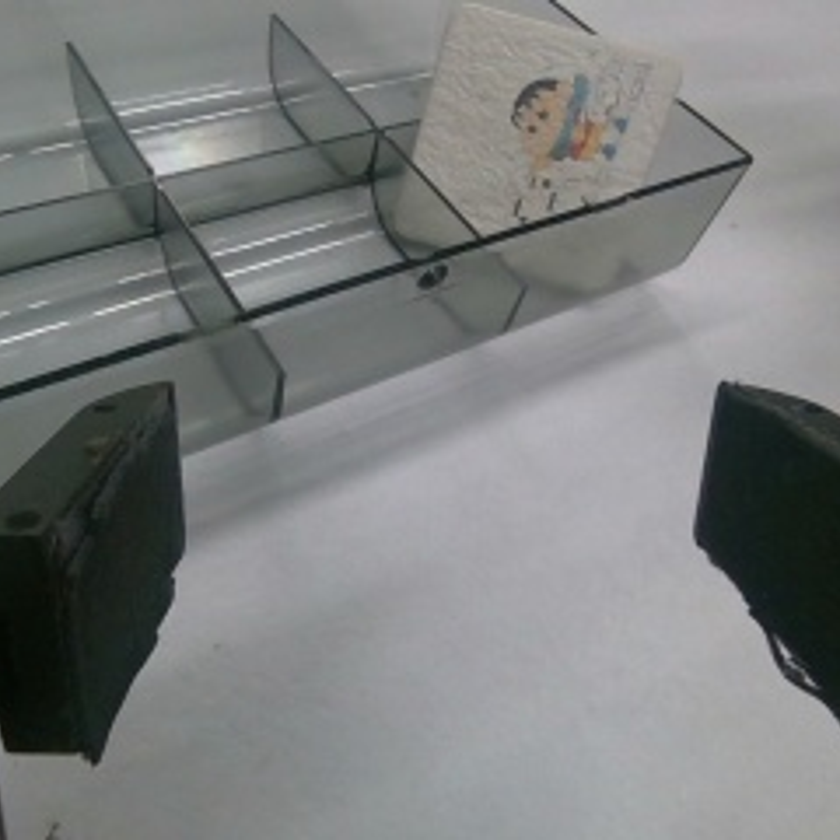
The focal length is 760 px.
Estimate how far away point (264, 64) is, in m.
0.229
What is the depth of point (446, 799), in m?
0.126
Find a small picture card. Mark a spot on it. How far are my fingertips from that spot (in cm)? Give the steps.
Where the fingertips would meet: pixel (432, 433), depth: about 11.2 cm
Small picture card: pixel (547, 106), depth: about 18.5 cm
Forward = object depth - fingertip depth = 18.5 - 11.2 = 7.3 cm
Right of the fingertips: about 3.5 cm
Down from the fingertips: about -7.9 cm
Total distance = sqrt(forward^2 + right^2 + down^2) = sqrt(7.3^2 + 3.5^2 + (-7.9)^2) = 11.3 cm
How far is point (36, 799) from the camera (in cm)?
11.7
